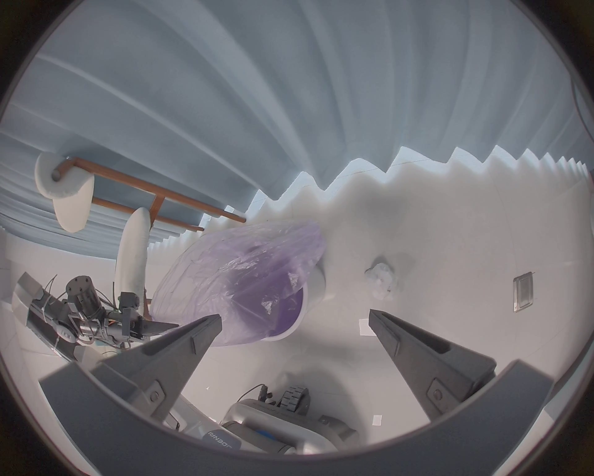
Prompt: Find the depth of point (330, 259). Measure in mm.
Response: ~538 millimeters

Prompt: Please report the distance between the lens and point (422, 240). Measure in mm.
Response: ~418 millimeters

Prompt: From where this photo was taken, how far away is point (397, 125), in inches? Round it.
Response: ~12 inches

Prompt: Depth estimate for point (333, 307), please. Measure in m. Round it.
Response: ~0.50 meters

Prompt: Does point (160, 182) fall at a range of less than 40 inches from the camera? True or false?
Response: true

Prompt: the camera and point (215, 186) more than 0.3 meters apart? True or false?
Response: true

